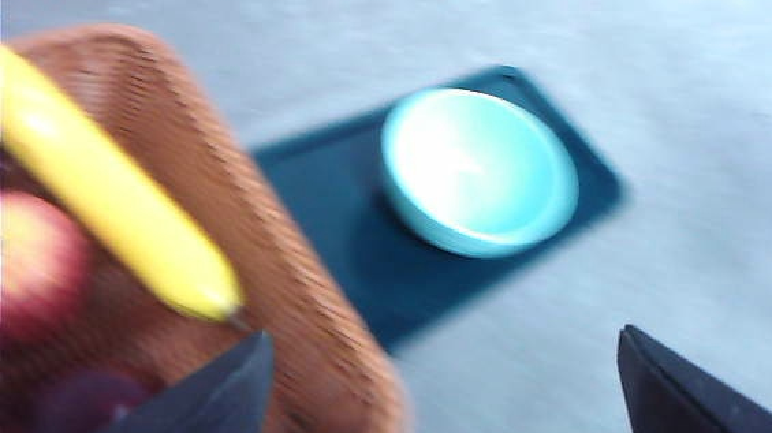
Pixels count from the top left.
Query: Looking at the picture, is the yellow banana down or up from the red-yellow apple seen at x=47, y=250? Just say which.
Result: up
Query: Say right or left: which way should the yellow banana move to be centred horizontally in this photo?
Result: right
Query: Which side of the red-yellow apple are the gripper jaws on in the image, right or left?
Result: right
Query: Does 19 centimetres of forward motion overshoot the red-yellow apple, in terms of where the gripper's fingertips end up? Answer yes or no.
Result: yes
